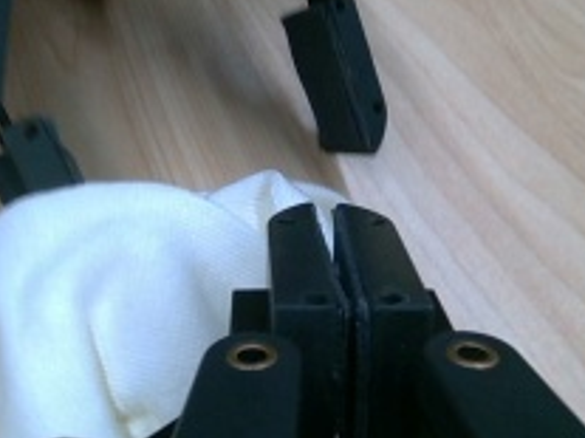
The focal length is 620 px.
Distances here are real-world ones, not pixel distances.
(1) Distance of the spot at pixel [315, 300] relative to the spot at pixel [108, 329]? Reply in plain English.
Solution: Around 3.1 centimetres.
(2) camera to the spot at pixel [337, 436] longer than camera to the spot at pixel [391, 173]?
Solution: Nope
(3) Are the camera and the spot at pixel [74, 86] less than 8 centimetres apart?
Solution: Nope
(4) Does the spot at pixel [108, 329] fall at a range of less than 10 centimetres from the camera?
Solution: Yep
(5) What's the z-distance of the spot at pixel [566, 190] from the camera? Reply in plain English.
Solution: The spot at pixel [566, 190] sits about 18.2 centimetres away.
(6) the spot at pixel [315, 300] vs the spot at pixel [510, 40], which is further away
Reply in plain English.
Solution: The spot at pixel [510, 40] is the more distant one.
